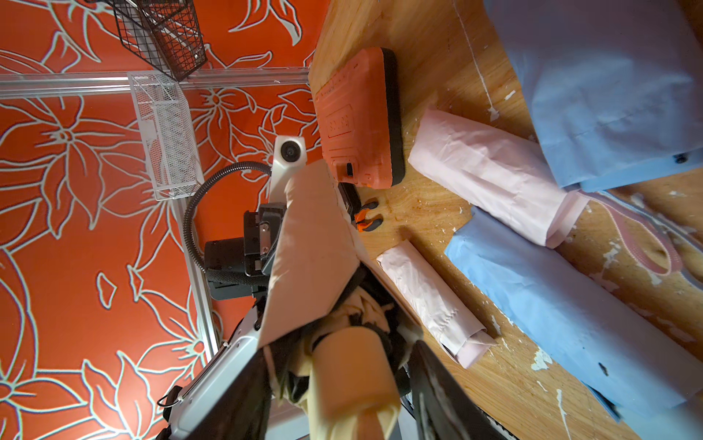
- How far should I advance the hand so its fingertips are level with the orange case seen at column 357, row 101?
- about 35.4 centimetres
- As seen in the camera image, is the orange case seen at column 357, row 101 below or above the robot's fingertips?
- above
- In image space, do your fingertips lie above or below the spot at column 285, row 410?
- above
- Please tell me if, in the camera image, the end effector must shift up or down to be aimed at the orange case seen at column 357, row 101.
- up
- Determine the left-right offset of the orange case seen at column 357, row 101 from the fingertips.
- right by 1.8 centimetres
